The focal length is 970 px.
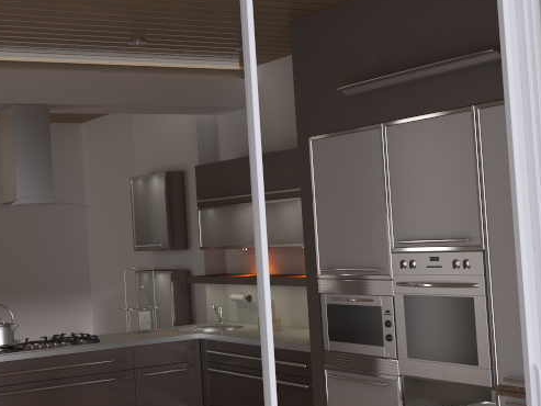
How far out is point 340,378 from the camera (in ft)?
16.8

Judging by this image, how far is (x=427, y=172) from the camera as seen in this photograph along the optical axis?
4.59 metres

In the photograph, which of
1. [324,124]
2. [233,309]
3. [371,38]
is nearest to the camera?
[371,38]

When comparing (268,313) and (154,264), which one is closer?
(268,313)

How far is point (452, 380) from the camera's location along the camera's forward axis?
449 cm

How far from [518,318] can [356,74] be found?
1505 mm

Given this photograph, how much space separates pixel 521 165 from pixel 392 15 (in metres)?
1.58

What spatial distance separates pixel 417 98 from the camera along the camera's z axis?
4.61m

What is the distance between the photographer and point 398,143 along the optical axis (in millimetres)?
4737

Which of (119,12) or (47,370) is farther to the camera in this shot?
(47,370)

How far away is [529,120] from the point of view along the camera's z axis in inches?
133

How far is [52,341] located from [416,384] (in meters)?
2.53

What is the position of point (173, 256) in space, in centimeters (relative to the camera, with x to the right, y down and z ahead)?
(-75, 41, 754)

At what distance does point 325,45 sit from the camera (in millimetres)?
5160

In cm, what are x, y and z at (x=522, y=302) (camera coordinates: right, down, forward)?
(84, 33, 335)

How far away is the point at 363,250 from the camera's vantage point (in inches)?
196

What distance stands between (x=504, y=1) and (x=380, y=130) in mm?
1513

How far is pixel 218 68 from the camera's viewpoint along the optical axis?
6.75 metres

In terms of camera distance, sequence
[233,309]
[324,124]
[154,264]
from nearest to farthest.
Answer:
[324,124] → [233,309] → [154,264]

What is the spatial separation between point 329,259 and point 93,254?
4.42 metres

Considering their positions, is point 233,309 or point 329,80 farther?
point 233,309

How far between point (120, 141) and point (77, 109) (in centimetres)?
226

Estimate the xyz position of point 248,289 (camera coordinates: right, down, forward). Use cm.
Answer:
(-16, 61, 695)
